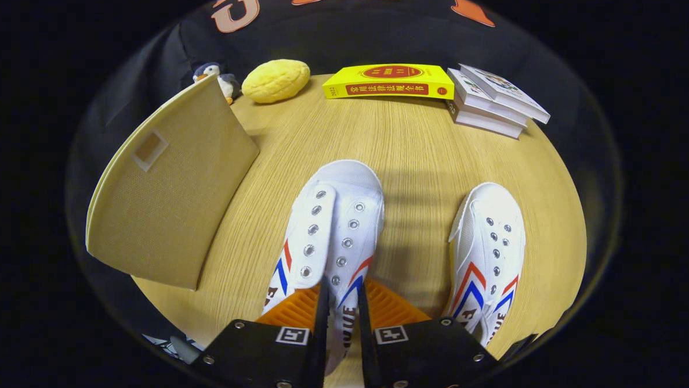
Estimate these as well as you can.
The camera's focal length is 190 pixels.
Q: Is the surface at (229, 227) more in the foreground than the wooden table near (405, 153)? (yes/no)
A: yes
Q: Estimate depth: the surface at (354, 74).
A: 349 mm
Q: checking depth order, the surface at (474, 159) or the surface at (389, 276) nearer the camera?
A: the surface at (389, 276)
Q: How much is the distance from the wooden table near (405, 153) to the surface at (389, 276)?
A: 178 mm
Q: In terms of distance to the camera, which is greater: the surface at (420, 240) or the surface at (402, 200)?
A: the surface at (402, 200)
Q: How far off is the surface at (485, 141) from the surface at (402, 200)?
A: 210 mm
